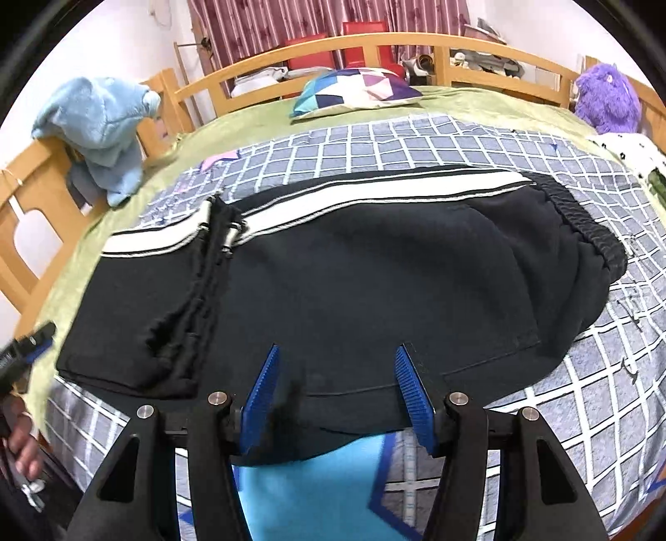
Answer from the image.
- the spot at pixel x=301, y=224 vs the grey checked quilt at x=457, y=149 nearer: The spot at pixel x=301, y=224.
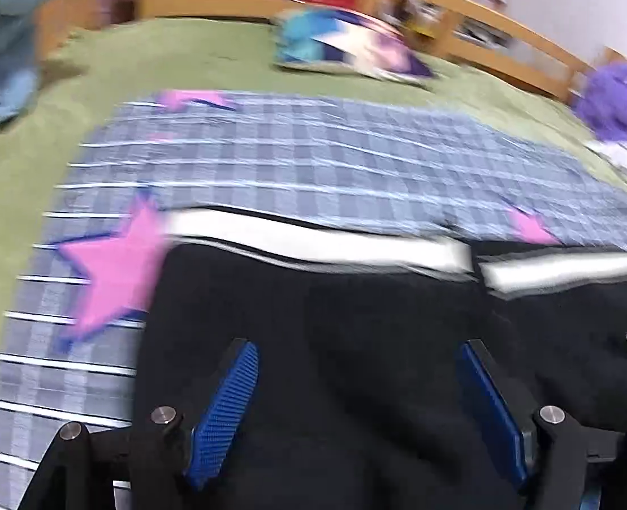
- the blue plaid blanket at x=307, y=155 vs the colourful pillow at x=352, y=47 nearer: The blue plaid blanket.
